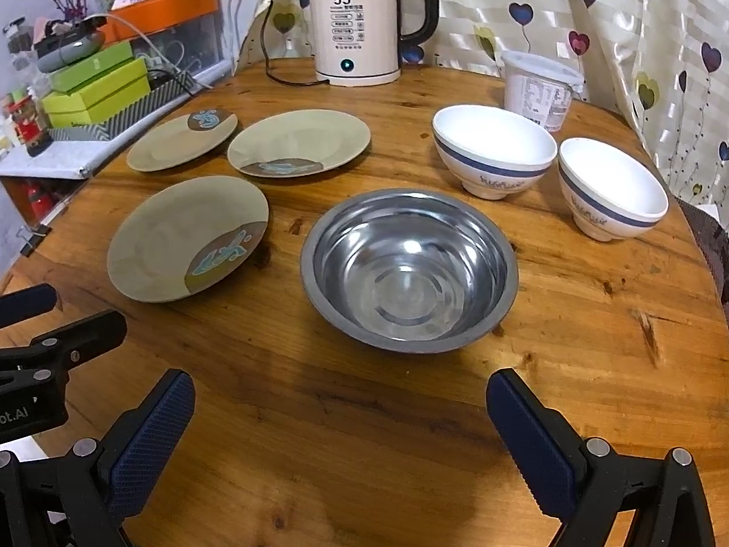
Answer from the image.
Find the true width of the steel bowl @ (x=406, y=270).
It measures about 12.8 centimetres.

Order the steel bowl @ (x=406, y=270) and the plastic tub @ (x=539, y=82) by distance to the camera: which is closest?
The steel bowl sits closer.

